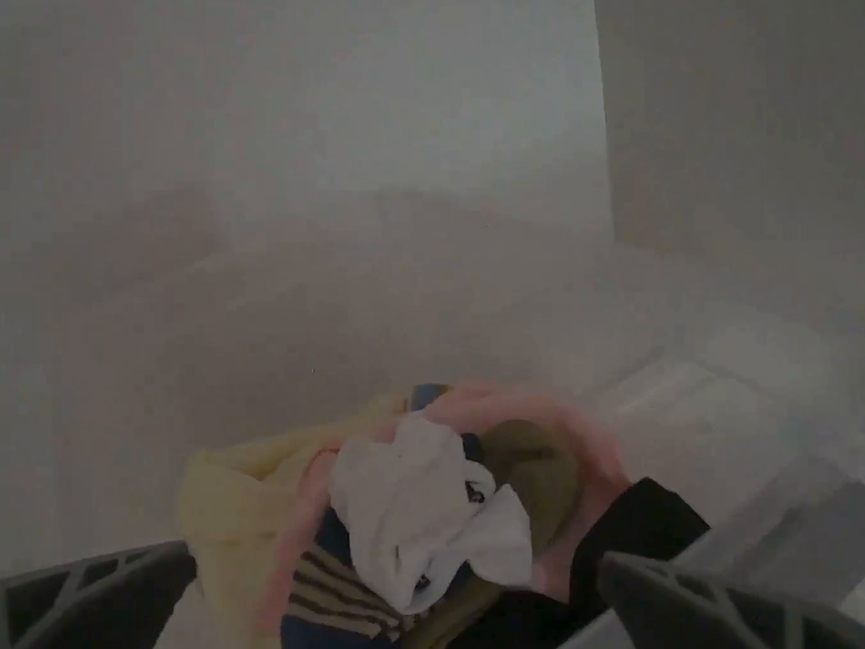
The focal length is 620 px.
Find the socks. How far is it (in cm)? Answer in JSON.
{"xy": [423, 521], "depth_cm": 30.0}
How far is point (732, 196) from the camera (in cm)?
63.1
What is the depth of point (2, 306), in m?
0.485
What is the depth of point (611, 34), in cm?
65.9
